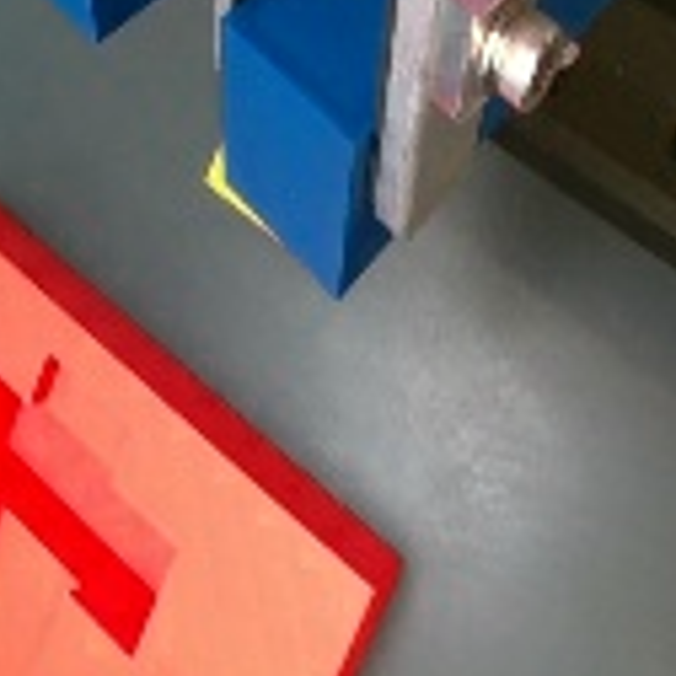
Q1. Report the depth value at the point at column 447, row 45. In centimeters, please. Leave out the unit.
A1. 11.2

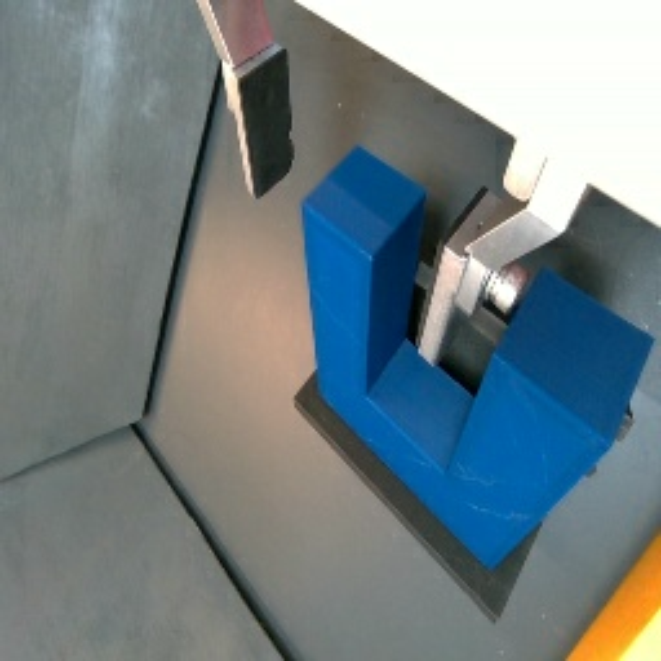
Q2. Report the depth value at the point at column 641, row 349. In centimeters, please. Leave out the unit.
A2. 10.1

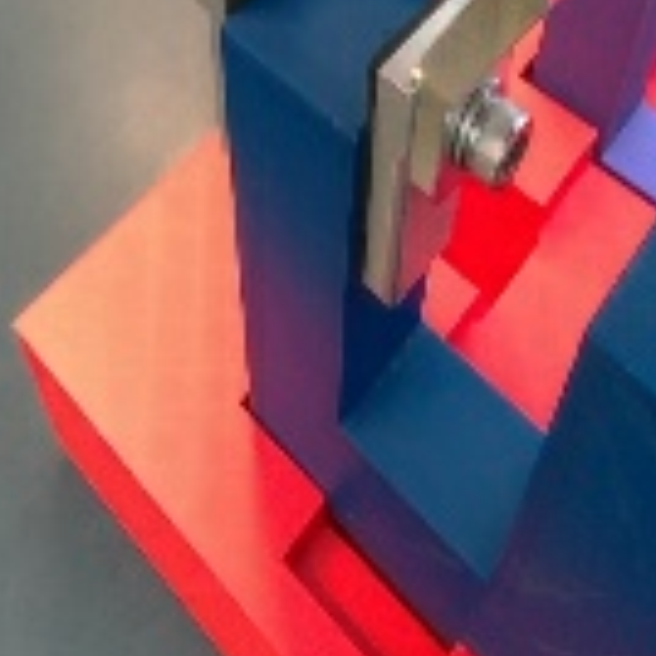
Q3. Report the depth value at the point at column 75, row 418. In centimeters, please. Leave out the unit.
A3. 21.5

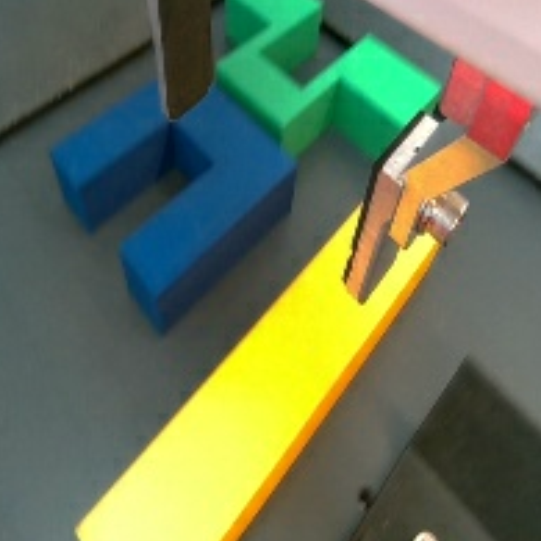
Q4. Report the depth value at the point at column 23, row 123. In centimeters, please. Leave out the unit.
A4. 28.4

